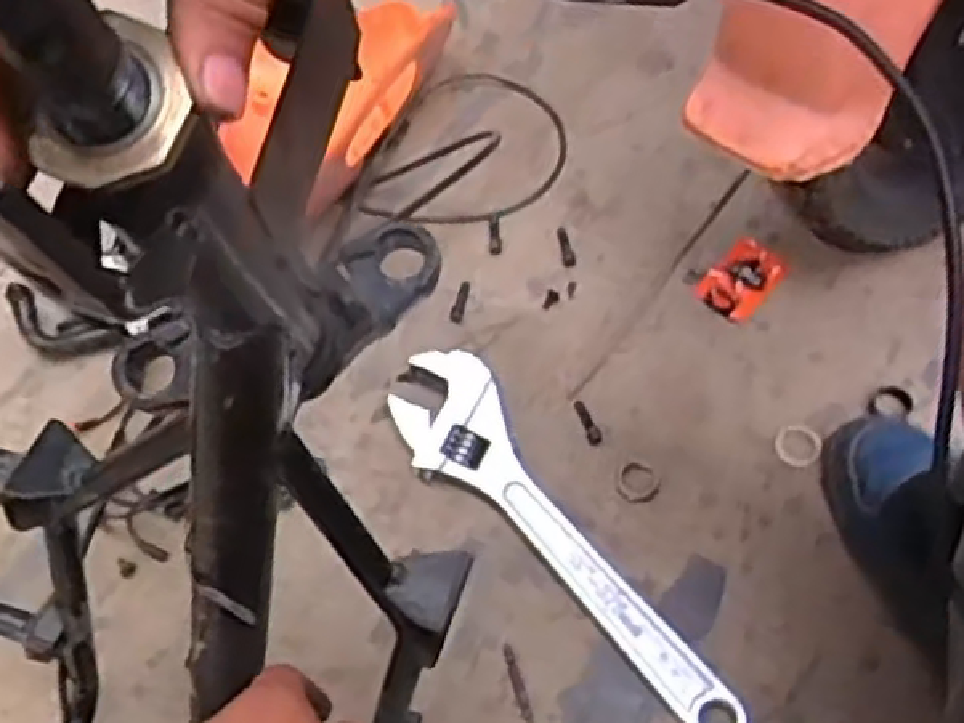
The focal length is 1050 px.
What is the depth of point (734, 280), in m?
0.853
